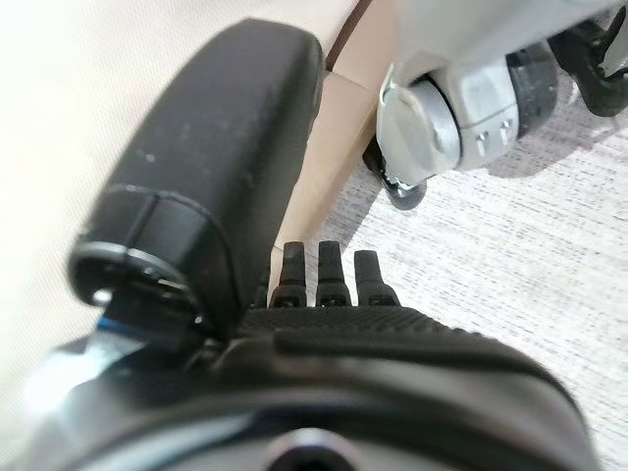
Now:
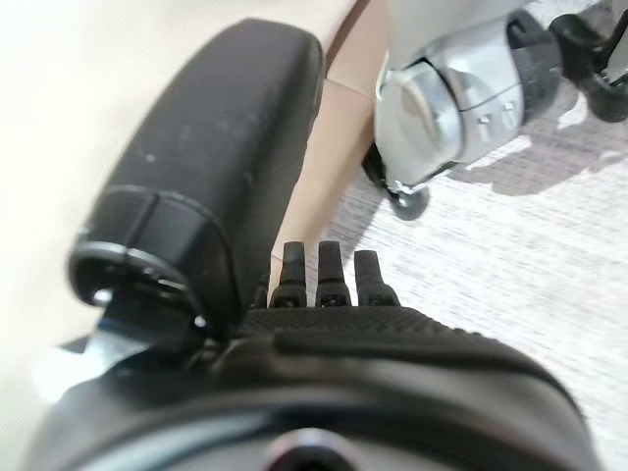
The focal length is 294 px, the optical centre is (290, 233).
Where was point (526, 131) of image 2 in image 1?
hidden
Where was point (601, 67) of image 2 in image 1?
[598, 61]
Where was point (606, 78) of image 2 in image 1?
[602, 73]
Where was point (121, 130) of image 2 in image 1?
[130, 131]
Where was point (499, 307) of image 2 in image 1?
[486, 293]
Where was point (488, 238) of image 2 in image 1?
[479, 228]
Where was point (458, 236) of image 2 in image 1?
[451, 226]
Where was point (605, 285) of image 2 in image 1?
[586, 274]
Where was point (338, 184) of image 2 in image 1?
[339, 179]
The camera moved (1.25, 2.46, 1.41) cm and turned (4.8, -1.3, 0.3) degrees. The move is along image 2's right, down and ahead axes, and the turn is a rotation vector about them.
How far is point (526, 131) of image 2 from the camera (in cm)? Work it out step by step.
Match in image 1: hidden, so can't triangulate
Estimated depth ≈ 50.3 cm
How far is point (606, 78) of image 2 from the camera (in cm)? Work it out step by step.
Match in image 1: (602, 73)
Lens distortion: small
Corrected for the turn = (602, 73) rotated by (-4.8, 1.3, -0.3) degrees = (602, 99)
Disparity in y = 99 − 78 = 21 px
Pixels from centre = 99 − 233 = -134 px
Depth = (focal length × move down − pixels from centre × move ahead) / disparity = (294 × 2.46 − (-134) × 1.41) / 21 = (723.24 − (-188.94)) / 21 = 912.18 / 21 = 43.4 cm
